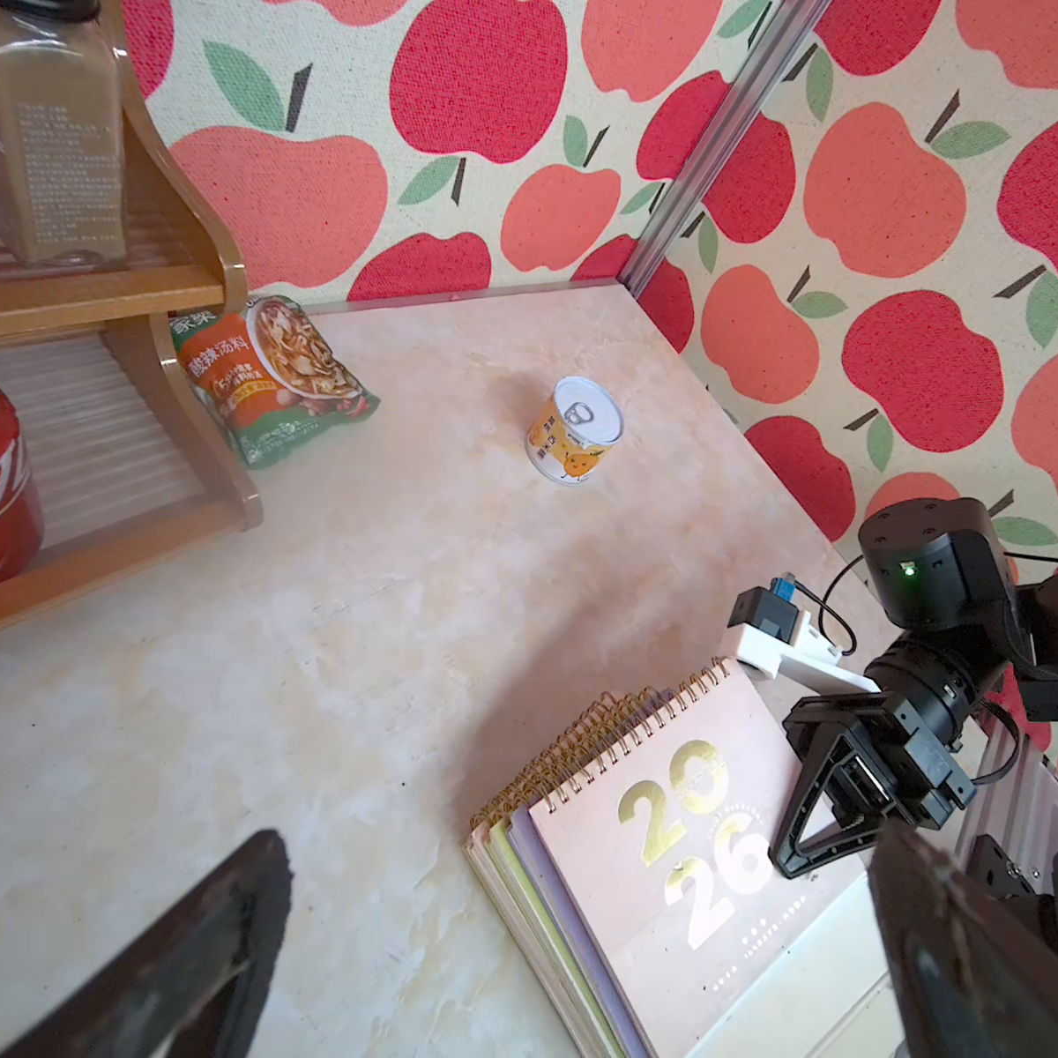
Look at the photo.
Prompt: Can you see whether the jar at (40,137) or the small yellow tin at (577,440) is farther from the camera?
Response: the small yellow tin

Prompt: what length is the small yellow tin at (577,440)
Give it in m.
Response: 0.094 meters

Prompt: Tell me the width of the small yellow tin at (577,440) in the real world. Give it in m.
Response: 0.066 meters

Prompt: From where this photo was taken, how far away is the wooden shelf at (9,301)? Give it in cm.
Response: 23.0 centimeters

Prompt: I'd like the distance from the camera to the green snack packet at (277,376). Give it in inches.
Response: 17.1 inches

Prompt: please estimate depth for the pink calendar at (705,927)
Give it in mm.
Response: 311 millimeters

